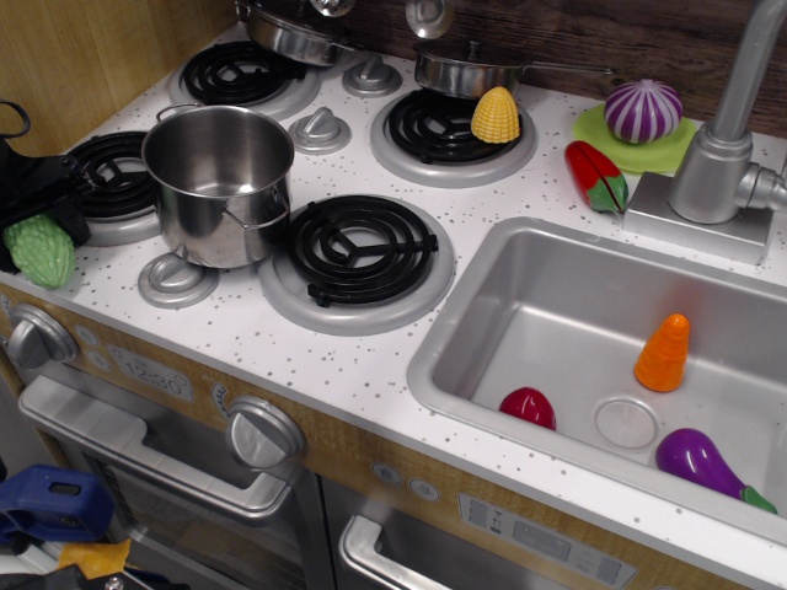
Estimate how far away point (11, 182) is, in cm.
46.0
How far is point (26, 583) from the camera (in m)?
0.212
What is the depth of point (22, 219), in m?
0.489
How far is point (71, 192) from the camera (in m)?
0.487
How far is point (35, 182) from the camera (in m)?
0.468
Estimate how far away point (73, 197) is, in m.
0.491
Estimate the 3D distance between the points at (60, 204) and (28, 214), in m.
0.026
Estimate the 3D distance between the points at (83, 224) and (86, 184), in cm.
3.0
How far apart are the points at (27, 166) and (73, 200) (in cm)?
3.4
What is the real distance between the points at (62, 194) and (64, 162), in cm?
2.1
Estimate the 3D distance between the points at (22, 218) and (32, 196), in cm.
1.6
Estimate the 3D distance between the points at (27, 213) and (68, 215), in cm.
2.5
